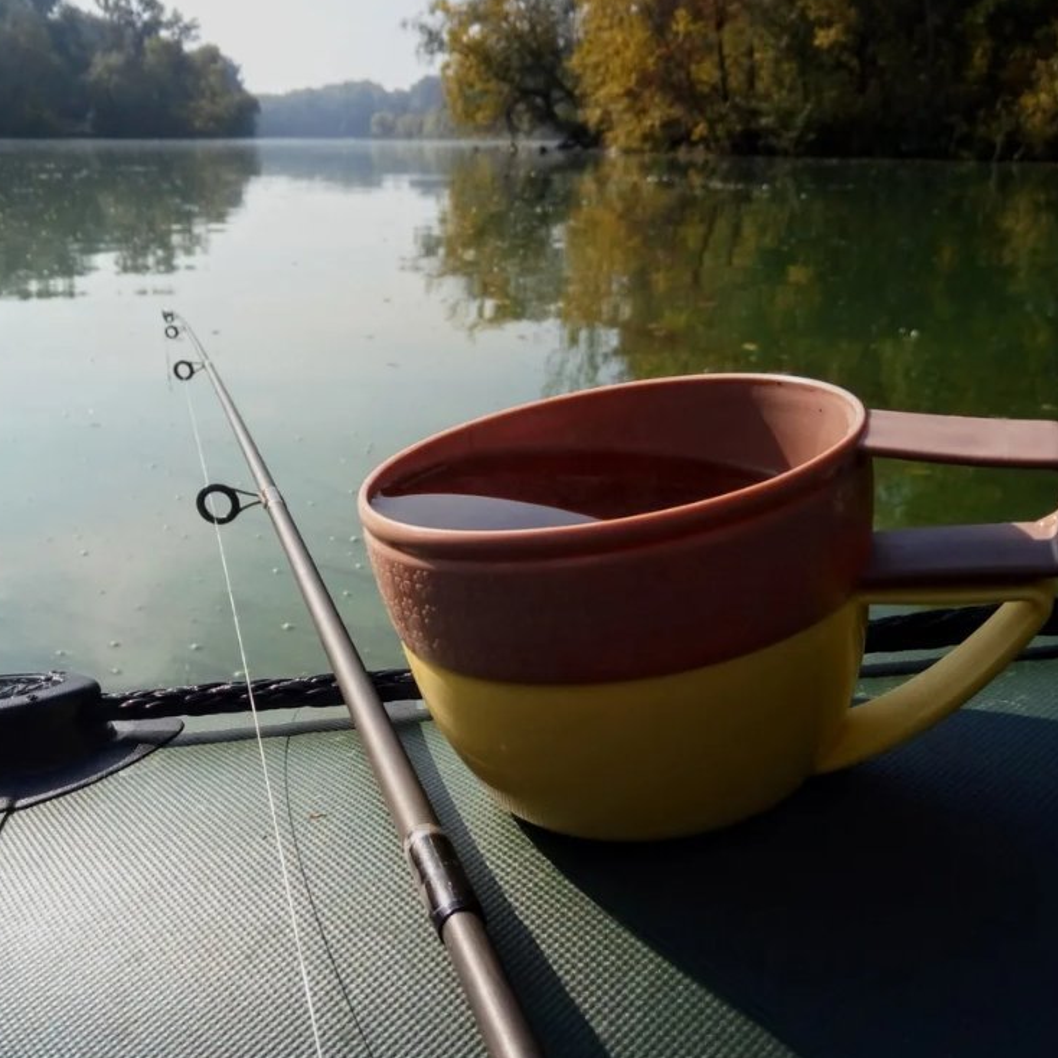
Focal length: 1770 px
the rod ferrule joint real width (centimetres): 0.8
